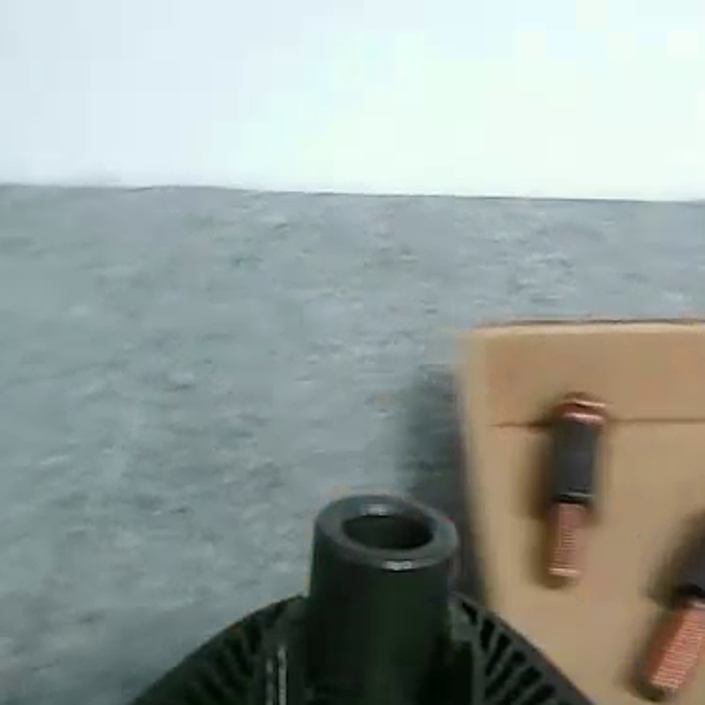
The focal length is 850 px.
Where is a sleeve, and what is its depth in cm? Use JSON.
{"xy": [379, 614], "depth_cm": 11.0}
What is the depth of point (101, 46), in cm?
39.7
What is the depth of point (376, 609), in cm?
11.0
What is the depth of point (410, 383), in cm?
32.0
